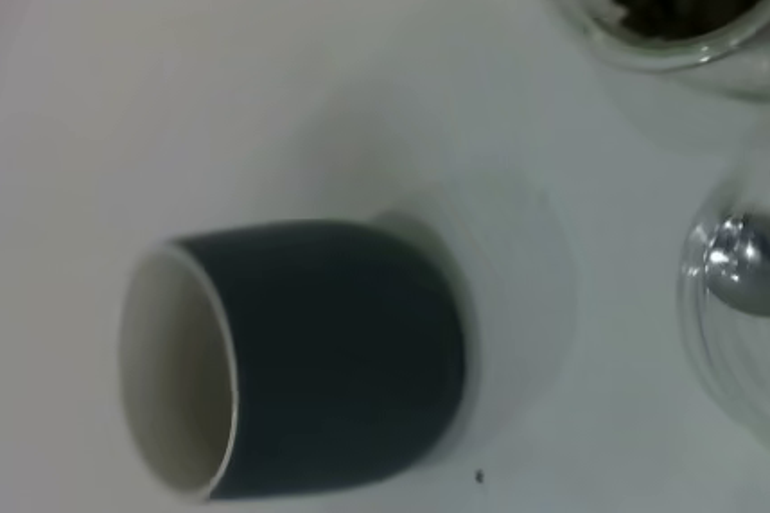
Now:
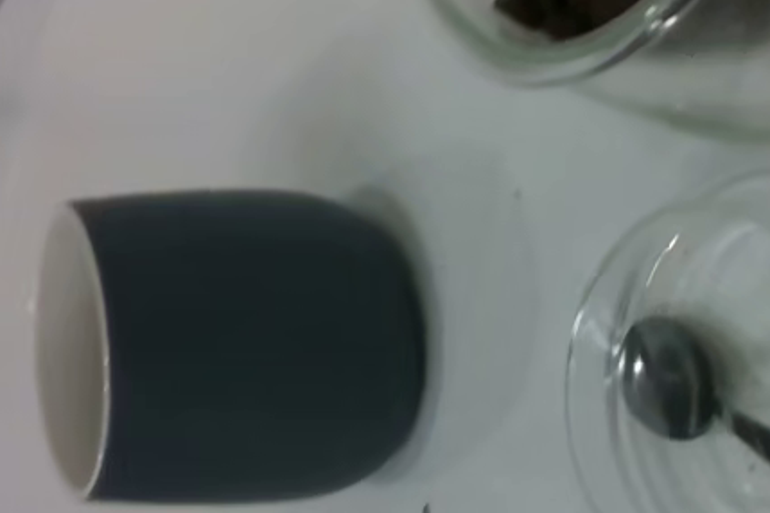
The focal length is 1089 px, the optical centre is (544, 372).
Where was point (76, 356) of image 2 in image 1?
[160, 380]
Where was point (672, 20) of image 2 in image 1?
out of view
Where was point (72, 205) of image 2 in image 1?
[169, 242]
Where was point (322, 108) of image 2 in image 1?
[332, 157]
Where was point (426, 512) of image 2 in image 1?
[479, 477]
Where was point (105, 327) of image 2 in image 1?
[229, 333]
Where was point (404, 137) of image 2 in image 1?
[425, 168]
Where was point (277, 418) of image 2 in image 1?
[364, 403]
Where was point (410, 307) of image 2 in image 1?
[449, 307]
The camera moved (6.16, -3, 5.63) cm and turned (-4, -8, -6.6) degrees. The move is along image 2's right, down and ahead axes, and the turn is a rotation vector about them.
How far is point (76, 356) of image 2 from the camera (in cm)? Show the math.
Same point in image 1: (160, 380)
Lens distortion: small
Corrected for the turn = (160, 380) rotated by (4, 8, 6.6) degrees = (329, 271)
Parallax in x = 329 − 76 = 253 px
Pixels from centre = 329 − 544 = -215 px
Depth = (focal length × move right − pixels from centre × move ahead) ÷ parallax = (1089 × 6.16 − (-215) × 5.63) ÷ 253 = (6708.24 − (-1210.45)) ÷ 253 = 7918.69 ÷ 253 = 31.3 cm
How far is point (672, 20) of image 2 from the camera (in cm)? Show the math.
Same point in image 1: out of view, so can't triangulate
Depth ≈ 12.2 cm
